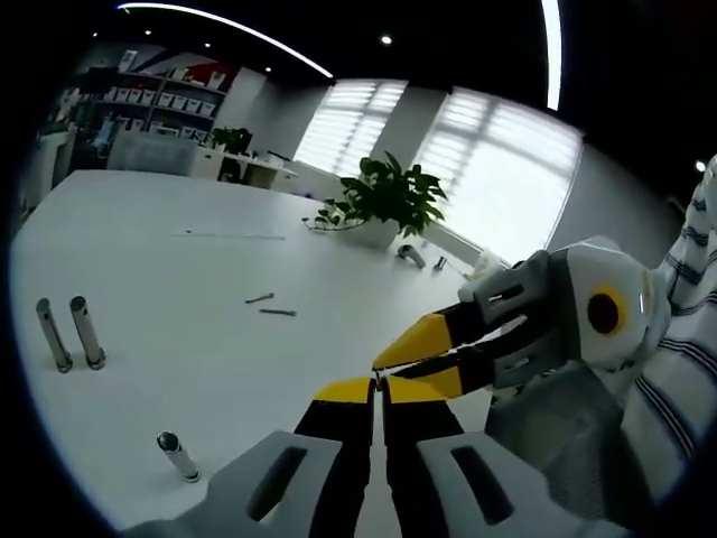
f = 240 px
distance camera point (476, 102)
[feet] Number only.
6.9

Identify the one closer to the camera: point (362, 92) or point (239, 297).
point (239, 297)

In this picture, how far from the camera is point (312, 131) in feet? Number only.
11.6

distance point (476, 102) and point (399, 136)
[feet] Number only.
3.6

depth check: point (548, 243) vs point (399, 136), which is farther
point (399, 136)

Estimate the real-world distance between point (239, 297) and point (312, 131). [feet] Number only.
13.8

